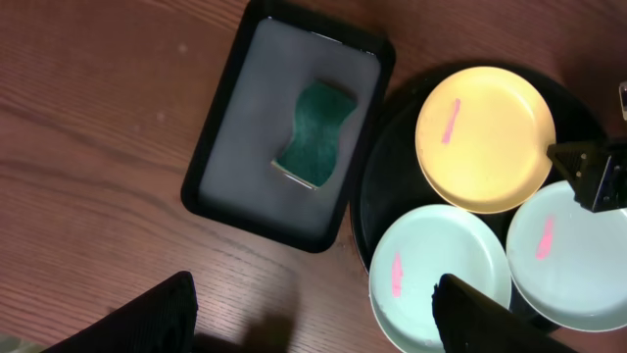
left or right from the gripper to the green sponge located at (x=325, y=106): right
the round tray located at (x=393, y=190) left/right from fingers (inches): 3.9 right
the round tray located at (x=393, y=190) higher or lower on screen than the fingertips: higher
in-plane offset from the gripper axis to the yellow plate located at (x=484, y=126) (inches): 8.7 right / 2.1 down
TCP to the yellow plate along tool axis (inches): 13.1
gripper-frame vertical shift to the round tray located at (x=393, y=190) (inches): 5.0 down
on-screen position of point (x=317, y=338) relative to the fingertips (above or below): below
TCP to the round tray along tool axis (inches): 11.5
